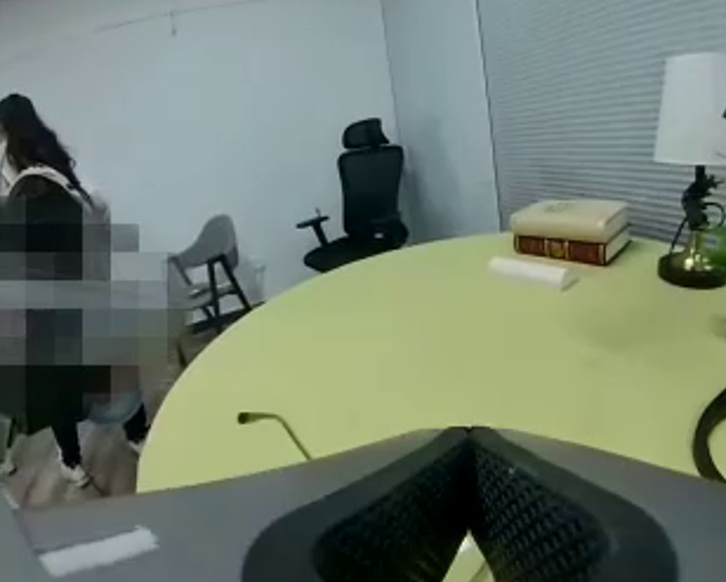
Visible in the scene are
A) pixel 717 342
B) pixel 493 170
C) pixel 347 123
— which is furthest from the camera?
pixel 347 123

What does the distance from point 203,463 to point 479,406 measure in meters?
0.31

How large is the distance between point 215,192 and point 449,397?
2.38 metres

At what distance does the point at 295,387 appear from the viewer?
19.17 inches

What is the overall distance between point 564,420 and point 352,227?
2.21 meters

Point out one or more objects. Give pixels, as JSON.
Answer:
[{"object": "person", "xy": [36, 298]}, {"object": "glasses", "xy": [276, 420]}]

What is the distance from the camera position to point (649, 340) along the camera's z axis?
1.169 feet

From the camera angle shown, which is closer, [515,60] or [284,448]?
[284,448]

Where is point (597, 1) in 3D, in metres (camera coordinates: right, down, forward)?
(0.581, -0.785, 0.621)

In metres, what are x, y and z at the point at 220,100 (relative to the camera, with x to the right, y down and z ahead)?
(-0.991, -1.198, 2.175)

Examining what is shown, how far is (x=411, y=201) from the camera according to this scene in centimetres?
243.7

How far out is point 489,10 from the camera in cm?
105.1

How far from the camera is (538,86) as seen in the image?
95.6 cm

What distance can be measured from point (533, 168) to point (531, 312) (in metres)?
0.85

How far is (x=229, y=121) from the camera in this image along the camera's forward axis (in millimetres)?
2230

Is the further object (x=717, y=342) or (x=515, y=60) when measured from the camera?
(x=515, y=60)

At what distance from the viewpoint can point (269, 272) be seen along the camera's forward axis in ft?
8.57

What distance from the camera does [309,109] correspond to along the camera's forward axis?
2.28 metres
